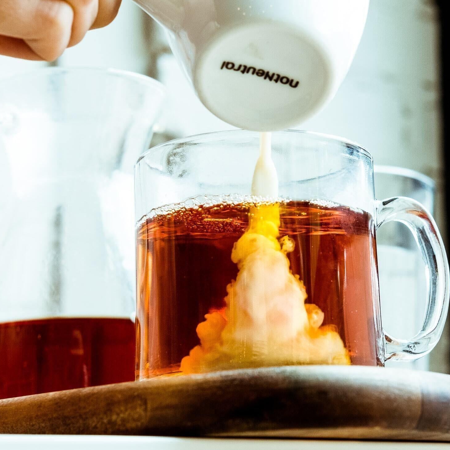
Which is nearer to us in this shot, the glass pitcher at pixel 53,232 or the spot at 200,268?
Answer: The spot at 200,268.
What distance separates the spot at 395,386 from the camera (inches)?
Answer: 14.2 in.
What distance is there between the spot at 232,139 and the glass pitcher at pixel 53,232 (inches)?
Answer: 5.0 in.
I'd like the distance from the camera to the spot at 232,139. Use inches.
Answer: 17.6 in.
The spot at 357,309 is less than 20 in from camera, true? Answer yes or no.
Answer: Yes.
